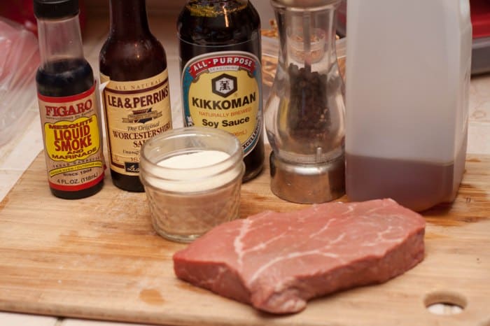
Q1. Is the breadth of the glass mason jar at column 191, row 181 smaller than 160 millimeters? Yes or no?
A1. yes

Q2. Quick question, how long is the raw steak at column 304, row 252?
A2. around 154 millimeters

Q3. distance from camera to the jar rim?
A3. around 894 millimeters

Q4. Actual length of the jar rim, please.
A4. around 69 millimeters

